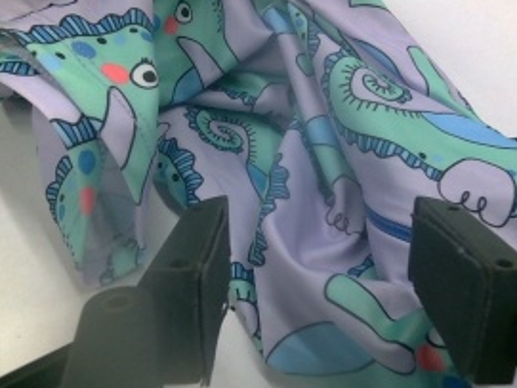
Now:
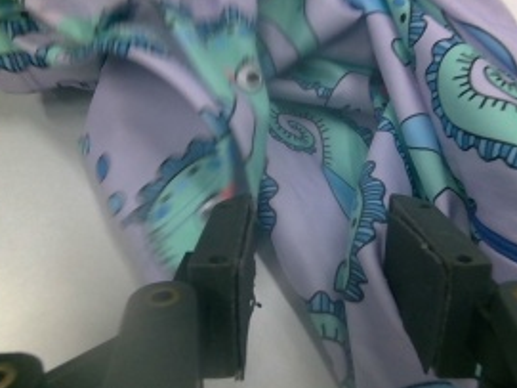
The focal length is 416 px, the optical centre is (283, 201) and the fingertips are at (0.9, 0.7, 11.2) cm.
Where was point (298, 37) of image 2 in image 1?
[220, 53]
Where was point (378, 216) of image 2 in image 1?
[279, 195]
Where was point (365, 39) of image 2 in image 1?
[278, 55]
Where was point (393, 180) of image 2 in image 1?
[298, 169]
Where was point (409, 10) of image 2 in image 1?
[306, 30]
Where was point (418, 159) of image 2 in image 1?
[320, 153]
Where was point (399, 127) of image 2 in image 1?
[305, 126]
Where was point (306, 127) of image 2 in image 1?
[235, 131]
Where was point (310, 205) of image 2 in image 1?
[232, 193]
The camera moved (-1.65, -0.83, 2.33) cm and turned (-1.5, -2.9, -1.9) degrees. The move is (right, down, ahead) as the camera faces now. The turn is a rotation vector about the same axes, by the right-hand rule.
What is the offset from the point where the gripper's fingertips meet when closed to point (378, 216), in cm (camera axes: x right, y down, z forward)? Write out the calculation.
In image 1: (279, 195)
Lens distortion: small
Corrected for the turn = (279, 195) rotated by (1.5, 2.9, 1.9) degrees = (300, 184)
Parallax in x = 300 - 378 = -78 px
Pixels from centre = 300 - 283 = 17 px
Depth = (focal length * move right - pixels from centre * move ahead) / parallax = (416 * (-1.65) - 17 * 2.33) / (-78) = (-686.4 - 39.61) / (-78) = -726.01 / (-78) = 9.3 cm
Right of the camera = (x - centre x) * depth / focal length = (378 - 283) * 9.3 / 416 = 2.1 cm
Down from the camera = (y - centre y) * depth / focal length = (216 - 201) * 9.3 / 416 = 0.3 cm
From the fingertips = (right, down, depth) - fingertips = (2.1, 0.3, 9.3) - (0.9, 0.7, 11.2) = (1.2, -0.4, -1.9) cm
Between the fingers? yes
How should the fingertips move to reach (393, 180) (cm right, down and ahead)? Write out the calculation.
In image 1: (298, 169)
Lens distortion: small
Corrected for the turn = (298, 169) rotated by (1.5, 2.9, 1.9) degrees = (320, 159)
Parallax in x = 320 - 393 = -73 px
Pixels from centre = 320 - 283 = 37 px
Depth = (focal length * move right - pixels from centre * move ahead) / parallax = (416 * (-1.65) - 37 * 2.33) / (-73) = (-686.4 - 86.21) / (-73) = -772.61 / (-73) = 10.6 cm
Right of the camera = (x - centre x) * depth / focal length = (393 - 283) * 10.6 / 416 = 2.8 cm
Down from the camera = (y - centre y) * depth / focal length = (180 - 201) * 10.6 / 416 = -0.5 cm
From the fingertips = (right, down, depth) - fingertips = (2.8, -0.5, 10.6) - (0.9, 0.7, 11.2) = (1.9, -1.2, -0.6) cm
Between the fingers? maybe
